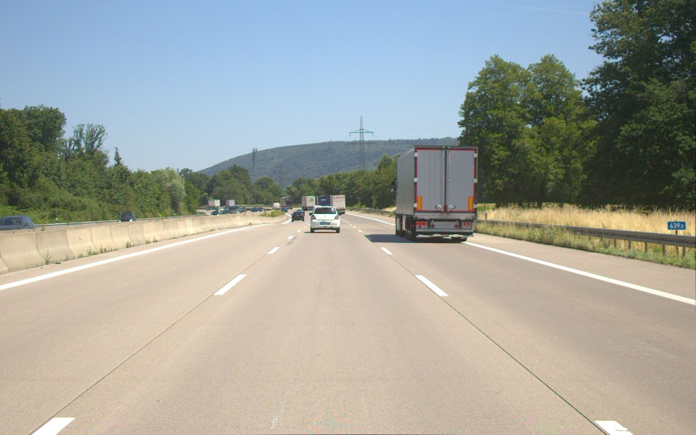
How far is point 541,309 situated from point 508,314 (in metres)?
0.86

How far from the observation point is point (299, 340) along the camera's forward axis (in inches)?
550

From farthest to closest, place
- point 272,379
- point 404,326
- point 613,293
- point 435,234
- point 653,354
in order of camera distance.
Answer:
point 435,234 → point 613,293 → point 404,326 → point 653,354 → point 272,379

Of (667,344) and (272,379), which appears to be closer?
(272,379)

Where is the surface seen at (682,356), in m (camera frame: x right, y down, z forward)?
(3.42, 1.45, 12.61)

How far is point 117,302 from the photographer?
741 inches

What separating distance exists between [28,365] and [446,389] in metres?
4.05

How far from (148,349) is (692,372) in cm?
541

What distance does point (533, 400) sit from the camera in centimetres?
972

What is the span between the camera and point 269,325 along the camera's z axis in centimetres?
1553

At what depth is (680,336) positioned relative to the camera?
47.7ft

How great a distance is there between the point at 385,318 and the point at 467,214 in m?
33.4

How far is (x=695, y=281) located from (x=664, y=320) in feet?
30.6

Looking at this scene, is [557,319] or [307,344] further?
[557,319]

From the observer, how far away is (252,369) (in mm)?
11474

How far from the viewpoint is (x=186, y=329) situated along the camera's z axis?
49.0 ft

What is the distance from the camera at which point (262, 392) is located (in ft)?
33.1

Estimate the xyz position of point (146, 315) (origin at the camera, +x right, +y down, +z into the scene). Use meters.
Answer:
(-2.70, 1.38, 16.84)

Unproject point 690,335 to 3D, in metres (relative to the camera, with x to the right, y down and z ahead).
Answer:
(4.06, 1.43, 14.63)

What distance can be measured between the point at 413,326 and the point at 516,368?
401 cm

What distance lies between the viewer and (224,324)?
616 inches

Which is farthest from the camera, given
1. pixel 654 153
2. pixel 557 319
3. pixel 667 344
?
pixel 654 153

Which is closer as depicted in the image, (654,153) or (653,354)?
(653,354)
